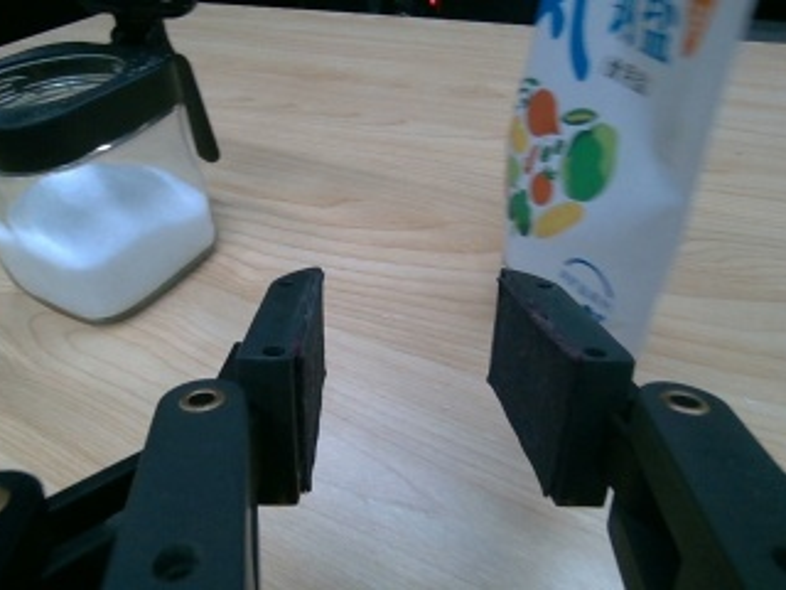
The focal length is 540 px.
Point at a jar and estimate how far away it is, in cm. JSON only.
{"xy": [57, 131], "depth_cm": 15.8}
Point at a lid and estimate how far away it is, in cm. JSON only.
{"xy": [15, 116], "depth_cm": 15.5}
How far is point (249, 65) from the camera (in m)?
0.441
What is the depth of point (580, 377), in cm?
7.2
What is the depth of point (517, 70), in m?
0.394
